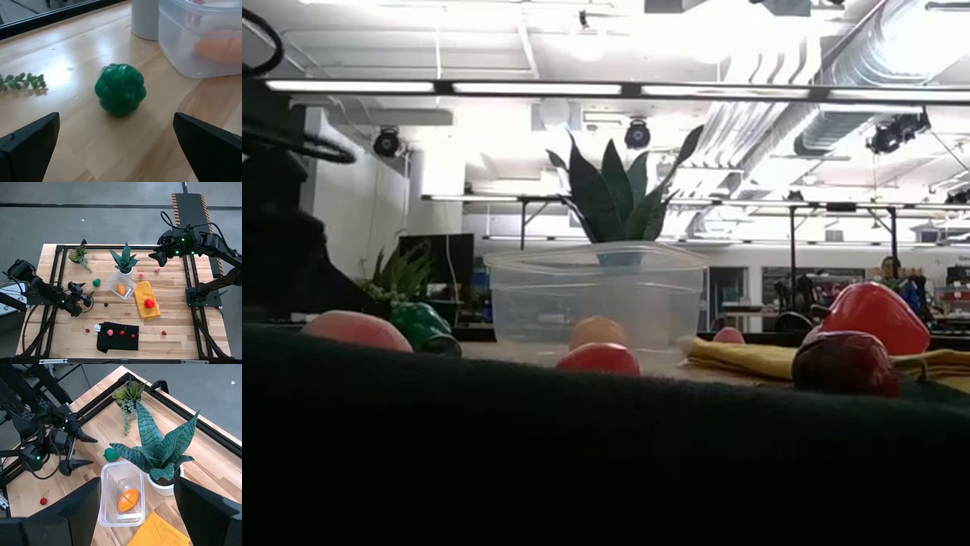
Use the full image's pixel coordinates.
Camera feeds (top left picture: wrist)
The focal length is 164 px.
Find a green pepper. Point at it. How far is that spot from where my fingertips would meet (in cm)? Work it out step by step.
Where the fingertips would meet: pixel (120, 121), depth ≈ 11.0 cm
Green pepper: pixel (120, 89), depth ≈ 14.0 cm
Forward = object depth - fingertip depth = 14.0 - 11.0 = 3.0 cm
Right of the fingertips ≈ 0.3 cm
Down from the fingertips ≈ -2.1 cm
Straight-line distance = sqrt(forward^2 + right^2 + down^2) = sqrt(3.0^2 + 0.3^2 + (-2.1)^2) = 3.7 cm
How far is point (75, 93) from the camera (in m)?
0.19
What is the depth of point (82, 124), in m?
0.16
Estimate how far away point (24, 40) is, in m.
0.31
